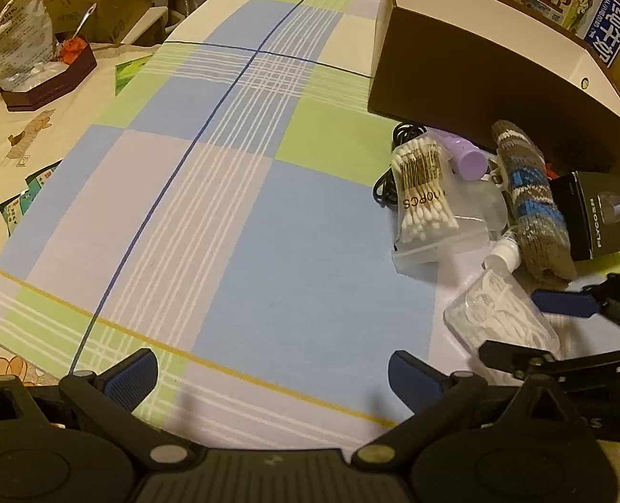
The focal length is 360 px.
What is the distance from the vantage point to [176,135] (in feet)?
0.950

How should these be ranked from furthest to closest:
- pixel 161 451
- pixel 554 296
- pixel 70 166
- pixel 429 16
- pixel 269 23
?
1. pixel 269 23
2. pixel 70 166
3. pixel 429 16
4. pixel 554 296
5. pixel 161 451

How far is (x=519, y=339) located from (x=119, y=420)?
0.730 ft

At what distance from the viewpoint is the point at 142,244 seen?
0.233m

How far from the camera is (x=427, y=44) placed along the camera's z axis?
0.256 metres

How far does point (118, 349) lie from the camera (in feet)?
0.641

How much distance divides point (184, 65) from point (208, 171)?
0.581 ft

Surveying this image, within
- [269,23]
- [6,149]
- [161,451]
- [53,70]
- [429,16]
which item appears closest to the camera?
[161,451]

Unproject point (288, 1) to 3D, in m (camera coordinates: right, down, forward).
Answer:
(-0.023, -0.395, 0.456)

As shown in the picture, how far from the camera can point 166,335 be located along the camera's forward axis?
20.6cm

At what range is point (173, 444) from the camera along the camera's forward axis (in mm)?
58

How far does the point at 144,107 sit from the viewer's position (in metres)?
0.305

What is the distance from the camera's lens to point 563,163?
1.028ft

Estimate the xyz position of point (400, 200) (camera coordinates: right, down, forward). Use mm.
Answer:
(63, -35, 240)

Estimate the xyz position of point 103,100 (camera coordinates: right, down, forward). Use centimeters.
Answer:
(-48.1, -36.9, 68.4)

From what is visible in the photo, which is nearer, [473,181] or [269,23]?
[473,181]

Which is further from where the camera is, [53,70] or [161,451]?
[53,70]

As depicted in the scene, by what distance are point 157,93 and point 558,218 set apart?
394 millimetres

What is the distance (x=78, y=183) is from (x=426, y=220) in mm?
276

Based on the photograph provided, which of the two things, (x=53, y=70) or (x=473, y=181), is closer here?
(x=473, y=181)

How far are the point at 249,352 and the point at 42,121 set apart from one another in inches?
33.47

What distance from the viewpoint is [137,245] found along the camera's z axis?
232mm

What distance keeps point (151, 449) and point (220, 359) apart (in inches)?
5.99
